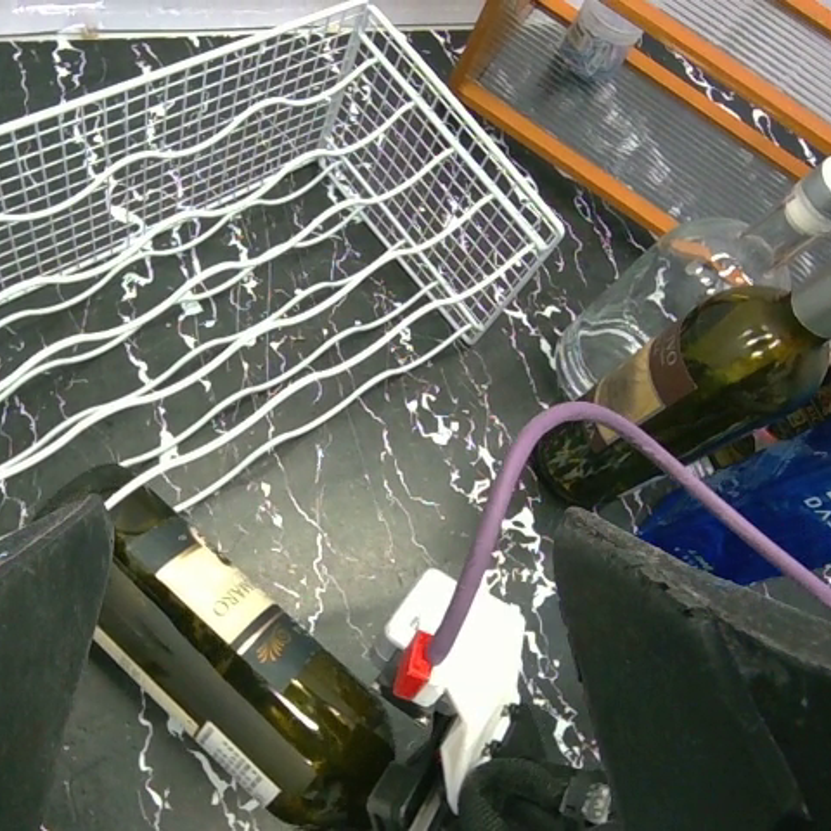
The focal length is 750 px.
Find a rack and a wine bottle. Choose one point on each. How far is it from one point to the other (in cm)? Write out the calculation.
Rack: at (52, 315), depth: about 50.1 cm
Wine bottle: at (272, 705), depth: about 34.5 cm
Offset in the image plane: about 25.9 cm
Depth offset = 50.1 - 34.5 = 15.6 cm
Straight-line distance = sqrt(offset in the image plane^2 + depth offset^2) = sqrt(25.9^2 + 15.6^2) = 30.2 cm
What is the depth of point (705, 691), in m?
0.09
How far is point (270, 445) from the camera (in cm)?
49.9
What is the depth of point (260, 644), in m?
0.35
